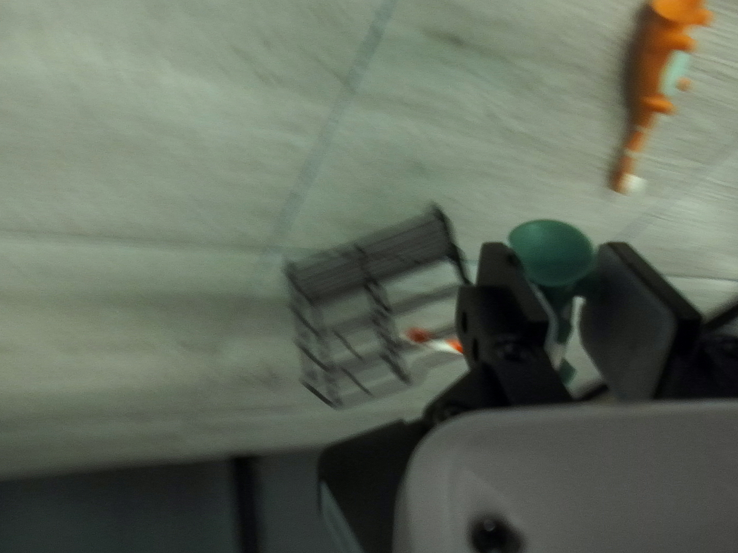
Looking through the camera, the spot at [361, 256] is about 42.2 cm away.
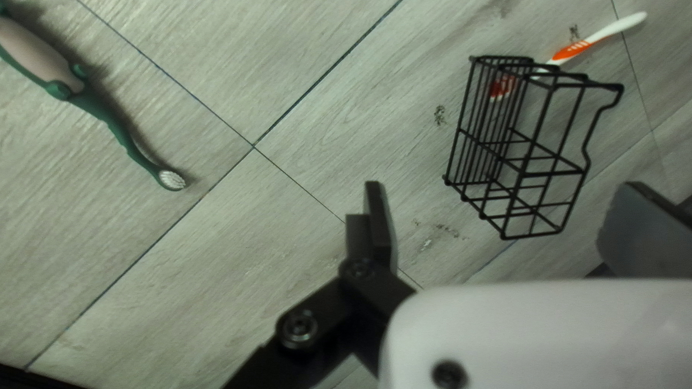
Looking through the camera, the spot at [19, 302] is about 32.5 cm away.
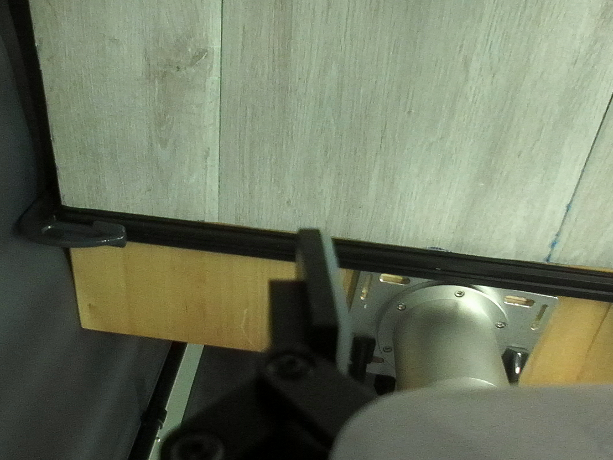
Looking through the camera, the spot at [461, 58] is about 48.0 cm away.
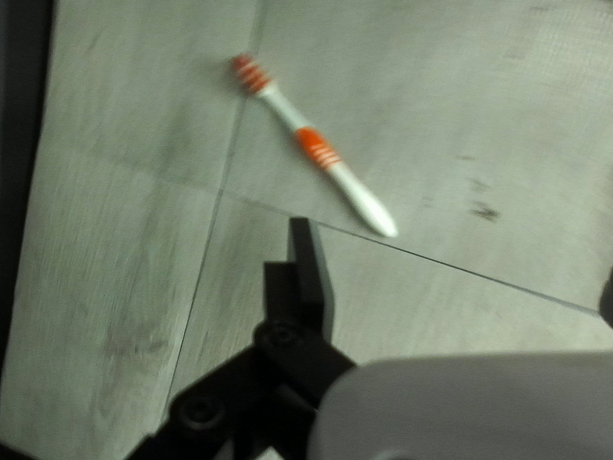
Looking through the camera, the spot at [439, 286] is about 36.0 cm away.
